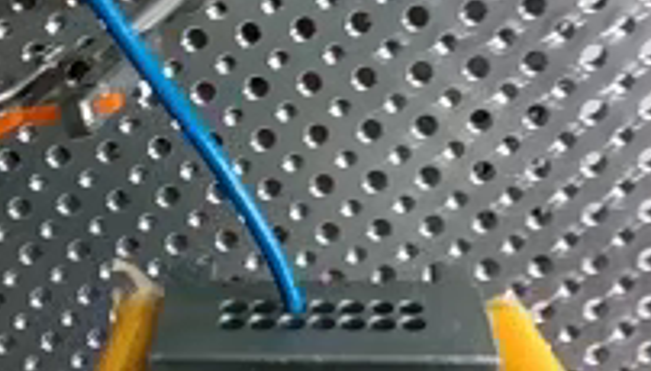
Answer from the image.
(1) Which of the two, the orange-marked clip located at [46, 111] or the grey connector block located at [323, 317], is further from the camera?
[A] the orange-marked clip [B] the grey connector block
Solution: [A] the orange-marked clip
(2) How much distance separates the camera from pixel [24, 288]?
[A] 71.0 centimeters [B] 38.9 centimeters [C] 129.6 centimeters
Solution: [B] 38.9 centimeters
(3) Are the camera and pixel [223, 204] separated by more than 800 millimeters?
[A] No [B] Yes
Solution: [A] No
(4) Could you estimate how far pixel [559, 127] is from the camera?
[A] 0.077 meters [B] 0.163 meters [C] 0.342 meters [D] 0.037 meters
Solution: [C] 0.342 meters
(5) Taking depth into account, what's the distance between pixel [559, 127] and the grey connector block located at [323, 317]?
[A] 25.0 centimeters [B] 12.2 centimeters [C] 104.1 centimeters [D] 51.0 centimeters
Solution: [A] 25.0 centimeters
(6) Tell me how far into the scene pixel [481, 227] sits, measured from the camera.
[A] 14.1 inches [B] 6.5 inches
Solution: [A] 14.1 inches
